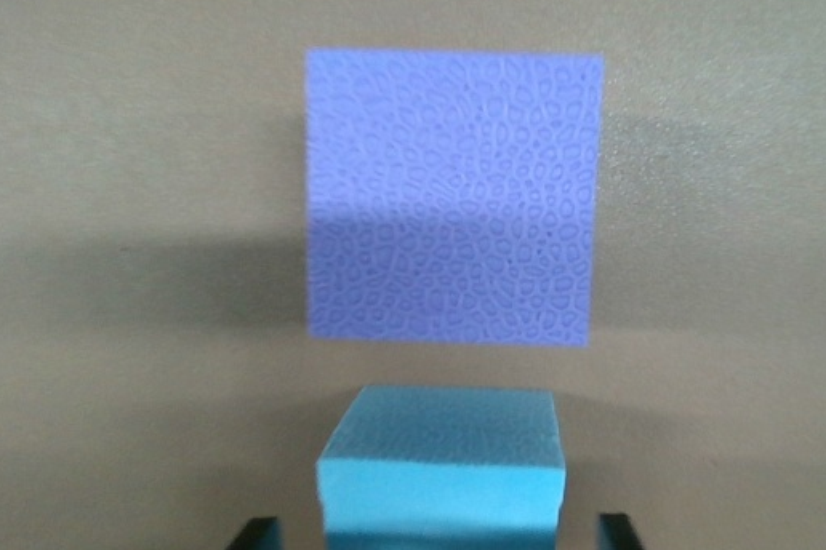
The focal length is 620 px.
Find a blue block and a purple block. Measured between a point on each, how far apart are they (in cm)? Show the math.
Blue block: pixel (439, 462), depth ≈ 13.5 cm
Purple block: pixel (453, 197), depth ≈ 12.0 cm
Offset in the image plane ≈ 5.5 cm
Depth offset = 13.5 - 12.0 = 1.5 cm
Total distance = √(offset in the image plane² + depth offset²) = √(5.5² + 1.5²) = 5.7 cm
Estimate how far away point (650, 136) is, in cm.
17.6
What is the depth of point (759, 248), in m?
0.181
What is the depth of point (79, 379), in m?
0.193
